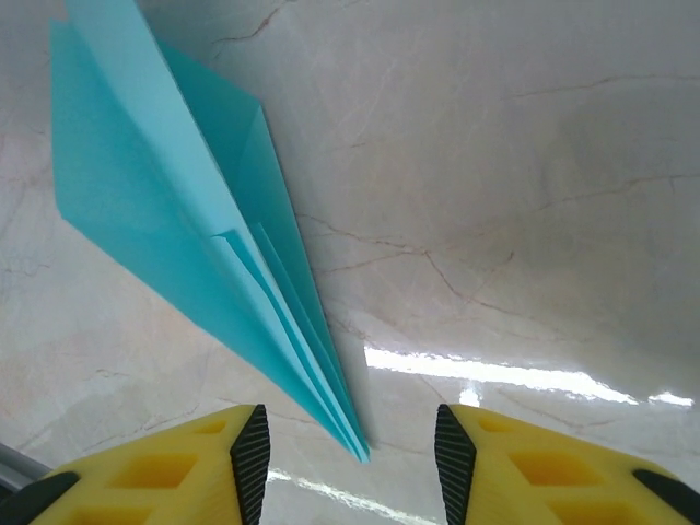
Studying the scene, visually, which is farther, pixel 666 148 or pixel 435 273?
pixel 435 273

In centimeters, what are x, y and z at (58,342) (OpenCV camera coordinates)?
(-17.6, 4.8, 26.2)

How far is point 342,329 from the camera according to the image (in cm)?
14.9

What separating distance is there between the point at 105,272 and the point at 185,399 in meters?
0.076

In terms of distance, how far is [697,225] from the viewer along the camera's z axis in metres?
0.093

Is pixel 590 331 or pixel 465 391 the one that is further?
pixel 465 391

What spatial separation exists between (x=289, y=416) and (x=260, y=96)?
0.397 feet

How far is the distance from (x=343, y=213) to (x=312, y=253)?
19mm

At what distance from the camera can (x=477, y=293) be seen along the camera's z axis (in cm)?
12.2

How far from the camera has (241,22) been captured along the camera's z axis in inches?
5.55

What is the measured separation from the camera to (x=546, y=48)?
3.92 inches

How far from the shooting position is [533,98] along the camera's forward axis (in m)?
0.103

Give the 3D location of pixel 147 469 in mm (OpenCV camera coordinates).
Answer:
(-32, 33, 69)

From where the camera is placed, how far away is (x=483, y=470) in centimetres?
6.2

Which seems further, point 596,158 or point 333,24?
point 333,24

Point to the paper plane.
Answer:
[175, 208]

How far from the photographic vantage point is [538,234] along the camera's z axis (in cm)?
11.0

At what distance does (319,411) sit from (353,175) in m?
0.082
